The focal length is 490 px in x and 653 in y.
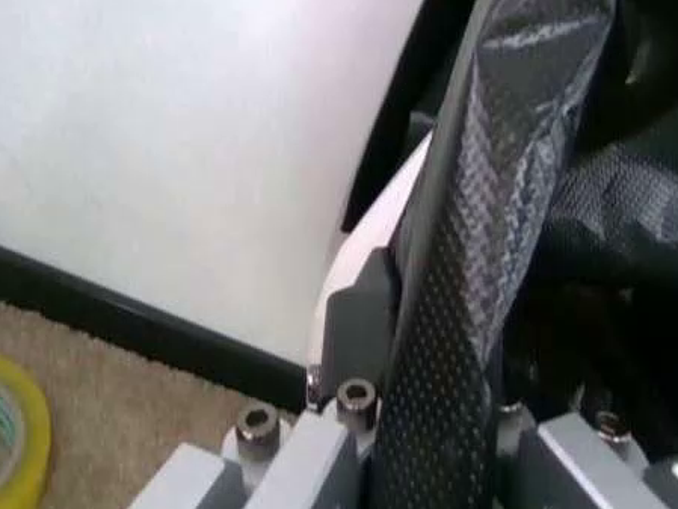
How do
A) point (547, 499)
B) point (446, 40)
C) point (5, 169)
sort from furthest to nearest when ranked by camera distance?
point (5, 169) → point (446, 40) → point (547, 499)

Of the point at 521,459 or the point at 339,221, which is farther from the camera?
the point at 339,221

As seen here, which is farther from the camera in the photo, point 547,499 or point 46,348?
point 46,348

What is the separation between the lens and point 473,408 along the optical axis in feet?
0.273

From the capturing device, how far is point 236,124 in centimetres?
39.7

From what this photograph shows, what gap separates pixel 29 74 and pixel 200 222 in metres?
0.150

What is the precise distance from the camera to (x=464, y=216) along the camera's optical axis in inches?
3.36

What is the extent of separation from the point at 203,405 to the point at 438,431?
463 millimetres

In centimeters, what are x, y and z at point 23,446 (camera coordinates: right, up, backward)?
(-24.3, -11.1, -37.9)

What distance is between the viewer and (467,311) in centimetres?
8.5

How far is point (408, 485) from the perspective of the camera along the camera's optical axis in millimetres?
85

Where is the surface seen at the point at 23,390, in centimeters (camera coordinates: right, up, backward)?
(-25.6, -8.3, -40.1)

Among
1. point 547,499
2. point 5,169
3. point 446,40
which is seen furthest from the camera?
point 5,169

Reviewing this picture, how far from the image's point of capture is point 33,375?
451mm

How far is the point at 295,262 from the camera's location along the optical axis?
0.462 m

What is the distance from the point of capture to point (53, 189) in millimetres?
425

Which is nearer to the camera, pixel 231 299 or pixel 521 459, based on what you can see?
pixel 521 459

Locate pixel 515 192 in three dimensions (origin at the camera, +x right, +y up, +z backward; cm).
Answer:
(3.1, 0.8, -8.5)

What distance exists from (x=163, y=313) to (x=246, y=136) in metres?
0.176

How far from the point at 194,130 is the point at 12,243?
19.8 cm

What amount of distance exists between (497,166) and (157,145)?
0.368 metres

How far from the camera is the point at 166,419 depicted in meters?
0.485

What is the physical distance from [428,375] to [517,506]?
0.026 m
